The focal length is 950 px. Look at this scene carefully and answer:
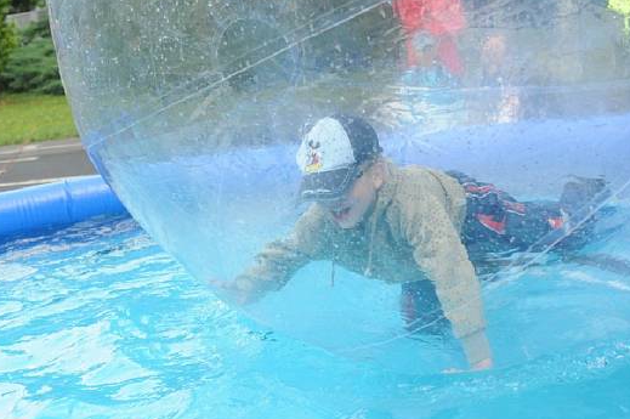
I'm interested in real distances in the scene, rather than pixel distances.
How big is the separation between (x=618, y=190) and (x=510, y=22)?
21.5 inches

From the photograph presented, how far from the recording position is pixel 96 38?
2.79m

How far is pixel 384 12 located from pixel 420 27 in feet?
0.33

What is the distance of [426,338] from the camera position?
287 cm

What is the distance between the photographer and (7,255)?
568cm

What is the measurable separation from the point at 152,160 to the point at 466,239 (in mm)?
948

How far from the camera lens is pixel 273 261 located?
110 inches

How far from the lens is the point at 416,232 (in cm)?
269

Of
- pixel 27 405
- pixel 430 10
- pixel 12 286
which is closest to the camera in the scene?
pixel 430 10

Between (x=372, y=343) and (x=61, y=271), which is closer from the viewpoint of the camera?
(x=372, y=343)

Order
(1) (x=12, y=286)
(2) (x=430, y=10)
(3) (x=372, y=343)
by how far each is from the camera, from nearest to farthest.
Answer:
(2) (x=430, y=10) → (3) (x=372, y=343) → (1) (x=12, y=286)

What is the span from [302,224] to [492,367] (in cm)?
76

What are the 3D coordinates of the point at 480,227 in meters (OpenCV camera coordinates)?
(0.45, 0.05, 2.59)

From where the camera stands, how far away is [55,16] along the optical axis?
10.1ft

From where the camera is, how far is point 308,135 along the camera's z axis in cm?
253

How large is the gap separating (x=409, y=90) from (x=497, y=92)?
0.23m

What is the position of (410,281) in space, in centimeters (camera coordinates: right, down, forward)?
(28, 21, 278)

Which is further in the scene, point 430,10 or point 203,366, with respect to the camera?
point 203,366

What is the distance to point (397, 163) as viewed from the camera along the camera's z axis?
8.38 feet

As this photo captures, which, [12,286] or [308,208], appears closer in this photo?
[308,208]

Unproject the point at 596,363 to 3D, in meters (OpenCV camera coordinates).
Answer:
(0.95, 0.52, 3.22)

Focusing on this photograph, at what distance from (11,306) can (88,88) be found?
7.11ft

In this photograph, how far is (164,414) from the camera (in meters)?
3.40
